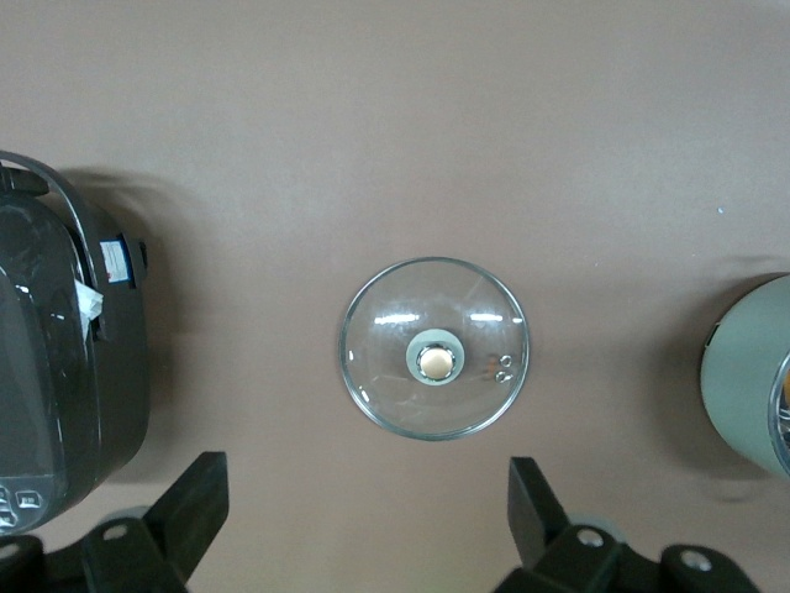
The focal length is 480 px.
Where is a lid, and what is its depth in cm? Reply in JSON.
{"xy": [436, 349], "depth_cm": 55.5}
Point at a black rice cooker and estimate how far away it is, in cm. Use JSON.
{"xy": [54, 384], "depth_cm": 45.7}
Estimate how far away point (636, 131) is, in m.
0.568
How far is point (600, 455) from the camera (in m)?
0.625
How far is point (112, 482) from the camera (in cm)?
65.6
